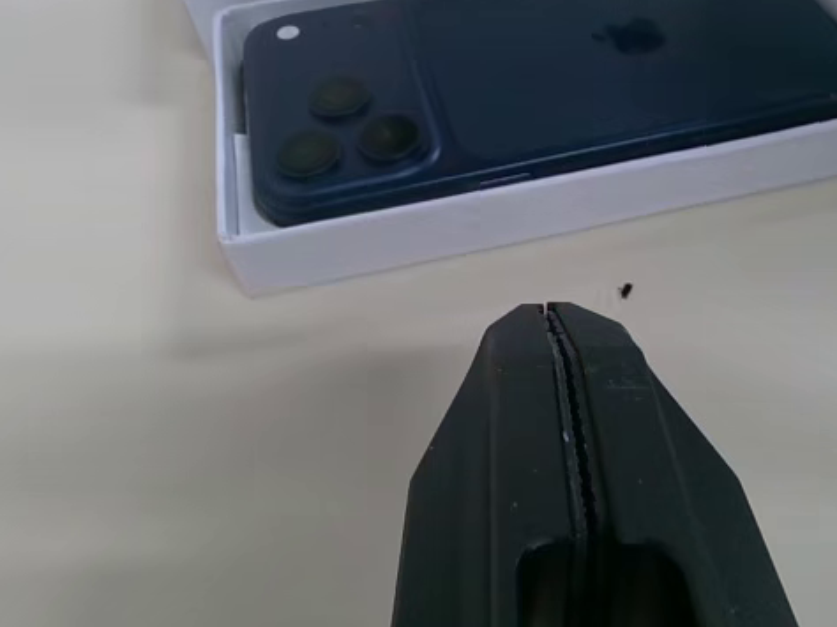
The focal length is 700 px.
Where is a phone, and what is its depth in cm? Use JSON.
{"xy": [384, 103], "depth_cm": 17.2}
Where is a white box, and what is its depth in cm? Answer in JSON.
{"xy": [271, 253], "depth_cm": 14.9}
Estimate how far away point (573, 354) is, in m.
0.08
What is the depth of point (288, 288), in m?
0.16
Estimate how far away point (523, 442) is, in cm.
6.6
